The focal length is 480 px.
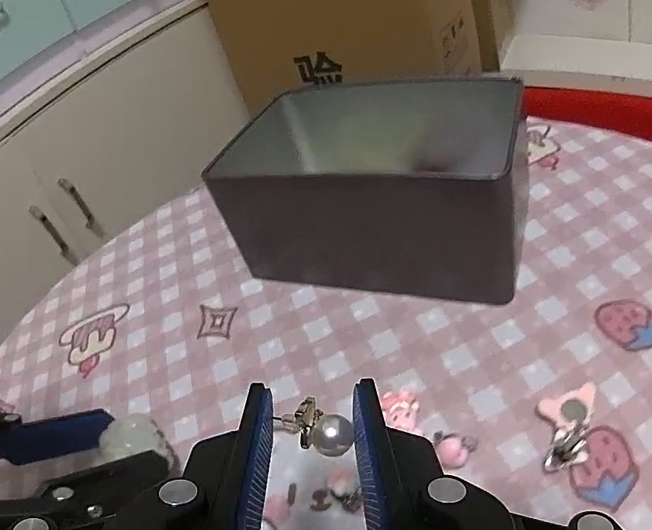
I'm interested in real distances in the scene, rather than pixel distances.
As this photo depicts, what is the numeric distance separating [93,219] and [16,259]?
0.163m

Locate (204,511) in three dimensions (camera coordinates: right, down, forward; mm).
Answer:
(-20, 41, 71)

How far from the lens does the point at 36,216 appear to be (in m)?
0.683

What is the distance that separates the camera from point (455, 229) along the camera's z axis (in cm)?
18.9

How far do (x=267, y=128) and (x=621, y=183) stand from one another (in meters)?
0.211

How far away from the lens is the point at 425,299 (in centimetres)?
22.5

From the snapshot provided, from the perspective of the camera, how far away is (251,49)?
3.047ft

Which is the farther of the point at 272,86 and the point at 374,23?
the point at 272,86

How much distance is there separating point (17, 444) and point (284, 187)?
163 millimetres

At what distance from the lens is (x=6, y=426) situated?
170 mm

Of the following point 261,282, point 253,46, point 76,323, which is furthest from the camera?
point 253,46

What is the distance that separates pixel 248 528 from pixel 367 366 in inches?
5.37

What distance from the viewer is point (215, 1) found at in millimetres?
870

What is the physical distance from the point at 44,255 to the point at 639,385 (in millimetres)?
807

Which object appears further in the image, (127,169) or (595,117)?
(595,117)

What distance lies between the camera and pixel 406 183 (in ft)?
0.597

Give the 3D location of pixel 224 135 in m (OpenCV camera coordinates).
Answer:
(-0.223, -0.288, 1.032)

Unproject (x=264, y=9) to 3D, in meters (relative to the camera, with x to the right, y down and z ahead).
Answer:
(-0.114, -0.494, 0.840)

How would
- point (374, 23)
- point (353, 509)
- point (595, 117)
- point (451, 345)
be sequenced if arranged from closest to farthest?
point (353, 509)
point (451, 345)
point (374, 23)
point (595, 117)

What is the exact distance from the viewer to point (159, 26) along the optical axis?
2.725ft

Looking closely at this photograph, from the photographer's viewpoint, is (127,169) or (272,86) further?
(272,86)

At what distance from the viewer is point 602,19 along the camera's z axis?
1.132 m

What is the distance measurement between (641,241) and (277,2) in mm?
811
